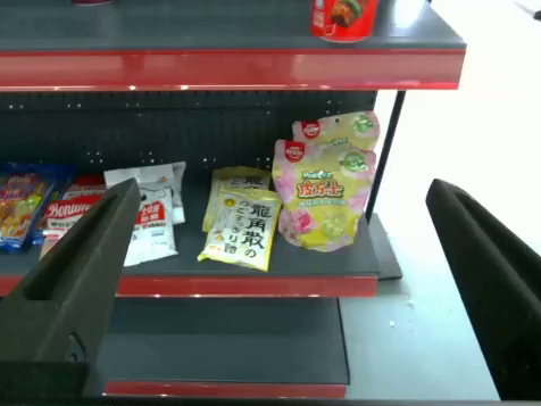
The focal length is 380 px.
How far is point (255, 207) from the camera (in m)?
0.770
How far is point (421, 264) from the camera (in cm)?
132.8
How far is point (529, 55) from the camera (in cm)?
237.4
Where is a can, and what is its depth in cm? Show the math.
Location: (342, 17)
Edge pixels: (311, 21), (373, 21)
Size in the image = 373 - 311 = 62 px
Physical size ≈ 6.1 cm
Distance from the camera = focal length × physical size / size in the image = 380 × 6.1 / 62 = 37.4 cm
